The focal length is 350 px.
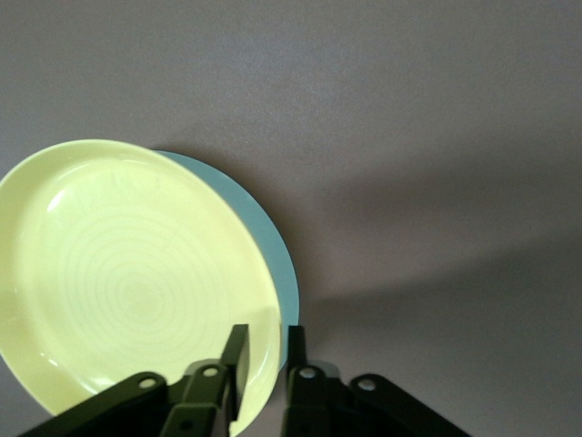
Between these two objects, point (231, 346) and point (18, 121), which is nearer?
point (231, 346)

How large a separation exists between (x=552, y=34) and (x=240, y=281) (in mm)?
196

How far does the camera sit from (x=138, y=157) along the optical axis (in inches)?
7.84

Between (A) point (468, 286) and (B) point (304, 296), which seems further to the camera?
(B) point (304, 296)

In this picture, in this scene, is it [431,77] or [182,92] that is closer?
[431,77]

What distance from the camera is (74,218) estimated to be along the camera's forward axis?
0.230m

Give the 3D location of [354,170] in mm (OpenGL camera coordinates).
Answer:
(33, 26, -190)

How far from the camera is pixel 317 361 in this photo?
0.617 ft

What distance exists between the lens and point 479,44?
16.3 centimetres

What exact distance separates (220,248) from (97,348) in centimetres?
13.0

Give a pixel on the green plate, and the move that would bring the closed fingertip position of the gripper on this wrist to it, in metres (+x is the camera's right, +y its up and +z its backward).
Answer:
(273, 264), offset (0.000, 0.035, -0.035)

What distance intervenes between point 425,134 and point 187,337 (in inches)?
7.39

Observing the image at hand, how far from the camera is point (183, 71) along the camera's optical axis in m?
0.200

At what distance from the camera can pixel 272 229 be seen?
0.674 ft

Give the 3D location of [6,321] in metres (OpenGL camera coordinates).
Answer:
(-0.203, -0.072, -0.247)

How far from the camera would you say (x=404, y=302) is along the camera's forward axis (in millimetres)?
198

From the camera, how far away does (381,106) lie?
7.06 inches

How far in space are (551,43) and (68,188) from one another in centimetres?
27.5
